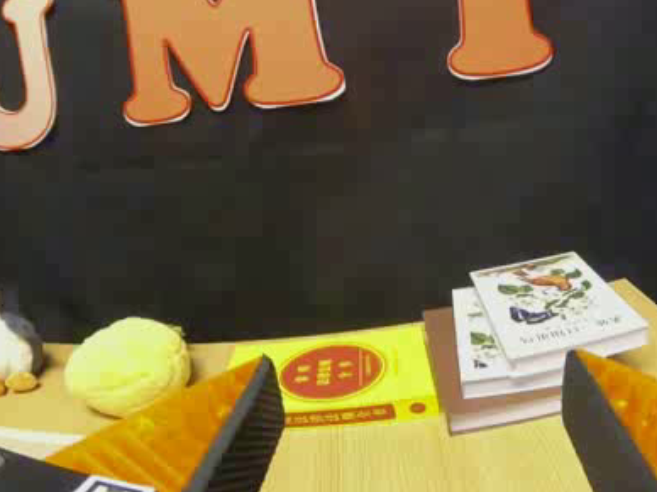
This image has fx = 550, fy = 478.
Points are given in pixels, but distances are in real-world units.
The distance from the spot at 405,222 to the spot at 546,382 is 16.1 inches.
The distance from the spot at 9,384 to the spot at 541,98 is 36.9 inches.
The distance from the spot at 71,171 to the spot at 612,158 is 35.7 inches.
Between the spot at 71,171 and the spot at 541,98, the more distant from the lens is the spot at 71,171.
Seen from the camera, the spot at 63,125 lies at a depth of 34.2 inches.
The range from the camera to the spot at 405,222 is 33.8 inches.
From the lens, the spot at 612,158 is about 31.1 inches away.
The spot at 9,384 has a depth from the camera of 27.1 inches.
